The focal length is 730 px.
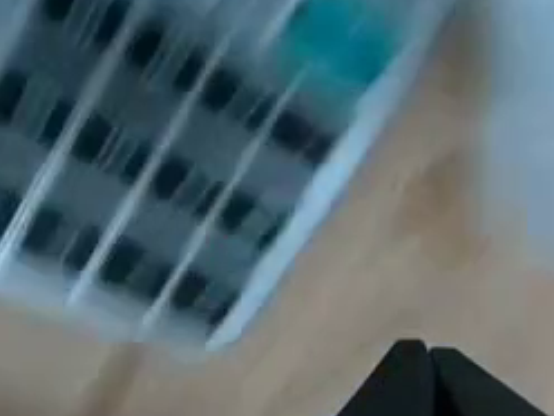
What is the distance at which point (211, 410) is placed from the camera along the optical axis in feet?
0.645

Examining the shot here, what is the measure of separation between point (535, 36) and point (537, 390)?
102 mm

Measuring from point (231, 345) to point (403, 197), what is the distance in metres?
0.059

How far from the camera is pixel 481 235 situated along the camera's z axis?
181mm

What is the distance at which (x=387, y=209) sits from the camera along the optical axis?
17.6 centimetres

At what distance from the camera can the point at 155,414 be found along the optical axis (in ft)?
0.650

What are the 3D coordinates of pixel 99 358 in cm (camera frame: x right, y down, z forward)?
(-4.5, 3.9, 19.0)

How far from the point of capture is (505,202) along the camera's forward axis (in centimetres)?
17.9

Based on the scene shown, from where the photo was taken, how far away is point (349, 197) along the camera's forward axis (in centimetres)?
17.5

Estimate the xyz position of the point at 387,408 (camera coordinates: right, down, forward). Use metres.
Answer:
(0.012, 0.022, 0.078)

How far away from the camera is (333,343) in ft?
0.623

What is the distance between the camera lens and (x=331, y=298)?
18.5 cm

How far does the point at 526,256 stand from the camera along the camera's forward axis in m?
0.185

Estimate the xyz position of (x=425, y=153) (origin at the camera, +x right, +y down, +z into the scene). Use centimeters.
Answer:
(3.6, -1.3, 17.4)

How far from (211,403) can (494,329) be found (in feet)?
0.262

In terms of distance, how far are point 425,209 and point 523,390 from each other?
6.8 cm
